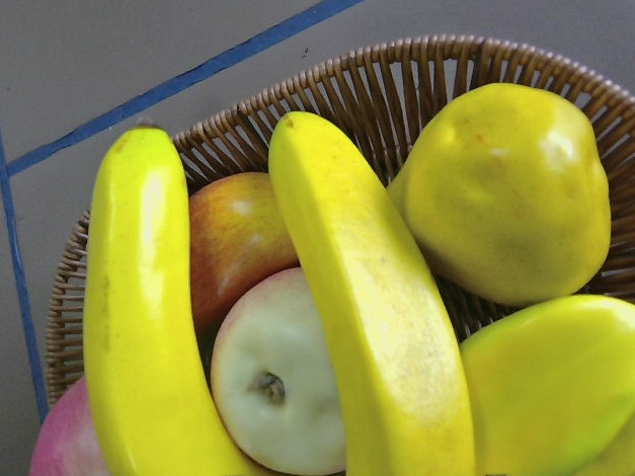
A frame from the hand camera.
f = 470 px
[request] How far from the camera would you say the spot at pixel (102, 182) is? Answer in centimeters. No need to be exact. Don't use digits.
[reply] eighteen centimetres
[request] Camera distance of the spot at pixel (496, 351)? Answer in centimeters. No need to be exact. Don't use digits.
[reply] fifteen centimetres
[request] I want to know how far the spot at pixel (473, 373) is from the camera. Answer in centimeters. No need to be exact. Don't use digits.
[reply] fifteen centimetres
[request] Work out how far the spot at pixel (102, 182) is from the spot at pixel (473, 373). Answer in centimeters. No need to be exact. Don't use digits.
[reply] fifteen centimetres
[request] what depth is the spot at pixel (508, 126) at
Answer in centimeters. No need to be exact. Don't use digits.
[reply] fourteen centimetres
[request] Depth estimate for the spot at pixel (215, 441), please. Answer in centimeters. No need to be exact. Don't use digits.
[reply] seventeen centimetres
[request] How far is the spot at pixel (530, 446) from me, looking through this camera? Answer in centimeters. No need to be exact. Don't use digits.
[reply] fourteen centimetres
